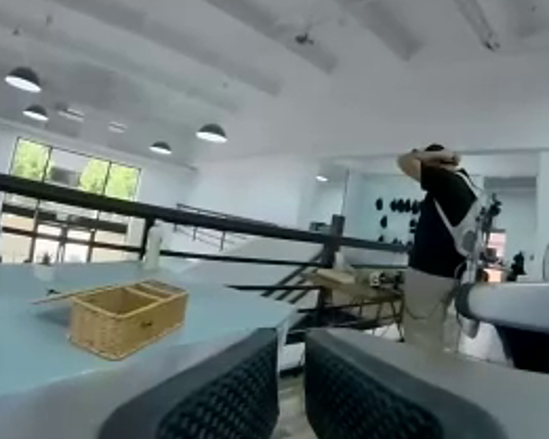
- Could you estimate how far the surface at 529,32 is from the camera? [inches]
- approximately 101.2 inches
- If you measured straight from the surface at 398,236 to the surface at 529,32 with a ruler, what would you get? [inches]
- approximately 157.9 inches
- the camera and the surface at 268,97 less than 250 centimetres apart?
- no
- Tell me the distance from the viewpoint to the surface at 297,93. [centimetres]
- approximately 567.0 centimetres
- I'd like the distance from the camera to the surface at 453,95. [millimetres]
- approximately 3386 millimetres
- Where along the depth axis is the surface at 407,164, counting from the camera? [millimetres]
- approximately 1843 millimetres
